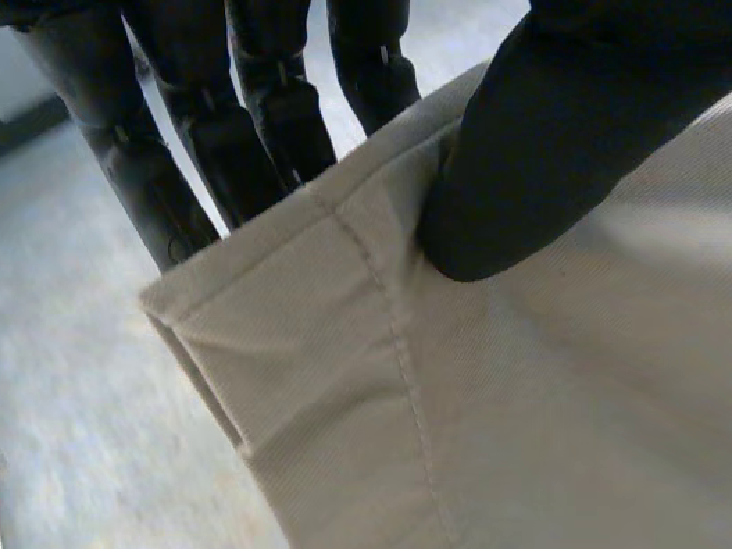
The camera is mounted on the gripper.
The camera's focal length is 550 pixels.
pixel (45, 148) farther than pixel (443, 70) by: 18.4 centimeters.
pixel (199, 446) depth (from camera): 64.9 centimeters.
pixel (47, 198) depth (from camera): 108.6 centimeters.
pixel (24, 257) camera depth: 98.4 centimeters.
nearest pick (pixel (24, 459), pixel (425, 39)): Pixel (24, 459).
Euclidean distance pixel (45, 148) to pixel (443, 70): 89.2 centimeters.
